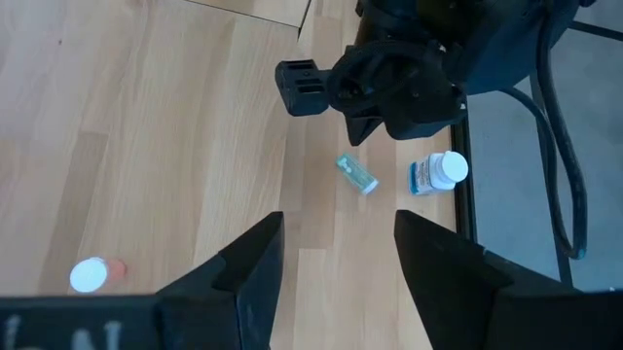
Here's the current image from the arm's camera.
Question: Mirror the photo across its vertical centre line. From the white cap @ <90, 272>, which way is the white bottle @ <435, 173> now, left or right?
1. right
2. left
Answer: 2.

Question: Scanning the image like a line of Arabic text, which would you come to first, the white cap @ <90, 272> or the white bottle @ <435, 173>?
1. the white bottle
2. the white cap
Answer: 1.

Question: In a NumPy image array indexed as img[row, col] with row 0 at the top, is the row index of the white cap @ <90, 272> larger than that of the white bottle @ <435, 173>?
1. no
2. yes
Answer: 2.

